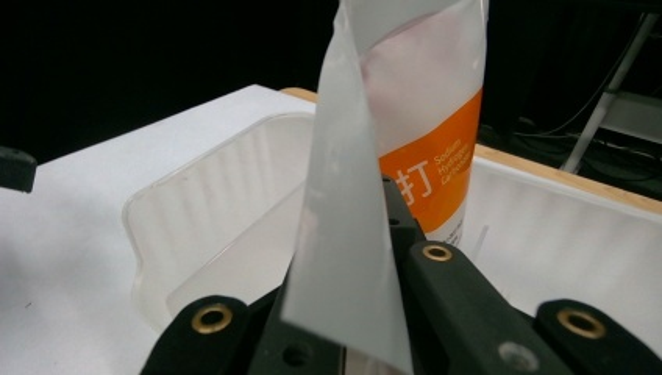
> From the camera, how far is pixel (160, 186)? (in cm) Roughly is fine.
17 centimeters
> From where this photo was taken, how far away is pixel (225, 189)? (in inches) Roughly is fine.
8 inches
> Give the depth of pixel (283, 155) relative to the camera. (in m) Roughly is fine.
0.23 meters
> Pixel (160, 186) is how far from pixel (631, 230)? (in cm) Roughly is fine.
23 centimeters
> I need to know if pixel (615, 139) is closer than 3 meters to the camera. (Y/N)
Y
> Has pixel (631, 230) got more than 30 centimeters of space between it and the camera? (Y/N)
N
